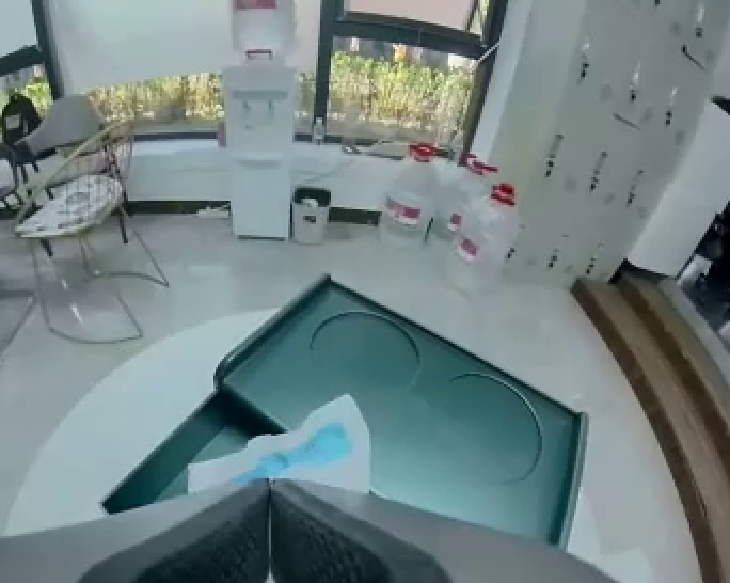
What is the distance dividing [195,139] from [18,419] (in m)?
1.997

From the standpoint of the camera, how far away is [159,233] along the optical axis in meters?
1.747

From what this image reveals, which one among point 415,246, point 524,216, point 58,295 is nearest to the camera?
point 58,295

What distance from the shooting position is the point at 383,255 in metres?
1.980

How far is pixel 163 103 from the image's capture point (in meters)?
1.783

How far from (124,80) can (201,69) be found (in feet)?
1.872

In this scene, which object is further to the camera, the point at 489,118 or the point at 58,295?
the point at 489,118

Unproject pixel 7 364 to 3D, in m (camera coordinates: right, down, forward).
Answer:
(-1.502, 0.296, 0.812)

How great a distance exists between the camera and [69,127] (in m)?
1.340

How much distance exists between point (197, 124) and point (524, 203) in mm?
2100

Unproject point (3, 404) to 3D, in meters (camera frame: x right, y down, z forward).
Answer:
(-1.367, 0.434, 0.692)

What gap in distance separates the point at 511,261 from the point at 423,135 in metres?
1.024

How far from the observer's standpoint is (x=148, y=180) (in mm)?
1778

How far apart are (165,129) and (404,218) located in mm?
1779

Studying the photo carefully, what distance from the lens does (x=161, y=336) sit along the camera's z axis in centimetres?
117.6

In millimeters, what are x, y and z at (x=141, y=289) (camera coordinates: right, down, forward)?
(-1100, -27, 1356)

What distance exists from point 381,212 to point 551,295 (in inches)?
47.98

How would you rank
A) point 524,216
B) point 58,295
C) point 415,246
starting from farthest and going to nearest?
point 415,246 → point 524,216 → point 58,295

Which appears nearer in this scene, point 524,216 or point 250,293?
point 250,293

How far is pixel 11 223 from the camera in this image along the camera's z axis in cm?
154.7

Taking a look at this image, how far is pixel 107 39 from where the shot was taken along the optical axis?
1398 mm

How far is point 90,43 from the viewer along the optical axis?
1371 millimetres
